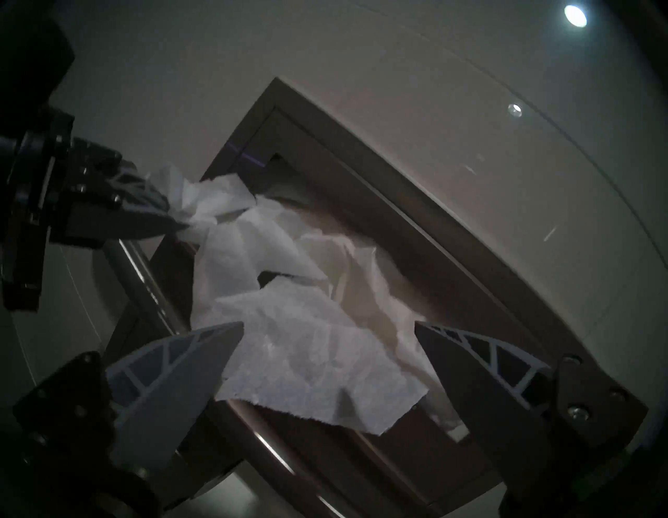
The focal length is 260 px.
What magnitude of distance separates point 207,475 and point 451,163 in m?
0.46

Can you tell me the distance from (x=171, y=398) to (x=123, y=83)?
0.53 m

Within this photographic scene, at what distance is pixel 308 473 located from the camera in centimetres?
18.8

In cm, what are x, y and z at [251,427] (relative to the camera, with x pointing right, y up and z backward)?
(-6.5, -14.2, -19.5)

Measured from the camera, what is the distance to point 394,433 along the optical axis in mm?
219

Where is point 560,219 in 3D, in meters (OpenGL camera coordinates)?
(0.187, 0.030, -0.178)

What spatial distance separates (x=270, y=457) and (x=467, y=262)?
0.22 metres

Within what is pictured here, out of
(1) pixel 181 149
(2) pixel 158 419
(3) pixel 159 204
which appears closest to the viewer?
(2) pixel 158 419

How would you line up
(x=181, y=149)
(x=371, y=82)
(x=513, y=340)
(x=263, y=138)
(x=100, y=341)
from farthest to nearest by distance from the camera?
1. (x=100, y=341)
2. (x=181, y=149)
3. (x=263, y=138)
4. (x=371, y=82)
5. (x=513, y=340)

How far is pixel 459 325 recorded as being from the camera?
7.80 inches

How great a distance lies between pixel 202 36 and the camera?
28.7 cm

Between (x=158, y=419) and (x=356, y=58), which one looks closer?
(x=158, y=419)

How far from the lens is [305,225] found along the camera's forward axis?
0.806 ft

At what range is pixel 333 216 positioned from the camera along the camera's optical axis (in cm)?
24.5

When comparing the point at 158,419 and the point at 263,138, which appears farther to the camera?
the point at 263,138

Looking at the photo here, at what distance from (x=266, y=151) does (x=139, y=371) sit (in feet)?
0.76

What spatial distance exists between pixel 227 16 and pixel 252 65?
114 millimetres

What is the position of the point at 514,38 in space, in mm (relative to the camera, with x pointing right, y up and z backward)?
(173, 204, -179)

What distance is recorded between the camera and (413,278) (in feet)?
0.68

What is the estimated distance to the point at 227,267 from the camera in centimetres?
18.7

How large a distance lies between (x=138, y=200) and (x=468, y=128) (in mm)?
250

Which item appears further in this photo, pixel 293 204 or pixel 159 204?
pixel 293 204

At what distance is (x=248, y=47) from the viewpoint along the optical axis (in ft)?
0.86
